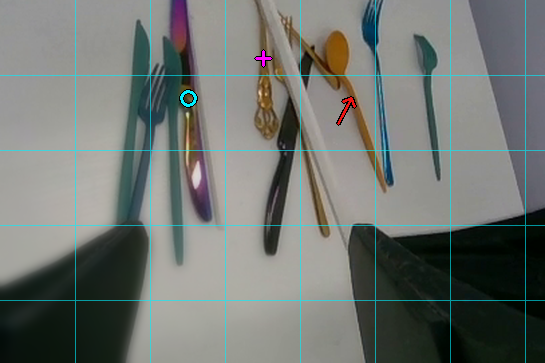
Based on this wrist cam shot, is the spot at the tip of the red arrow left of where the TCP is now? no
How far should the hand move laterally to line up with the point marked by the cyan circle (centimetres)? left: 6.2 cm
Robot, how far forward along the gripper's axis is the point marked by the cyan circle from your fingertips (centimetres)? ~24.4 cm
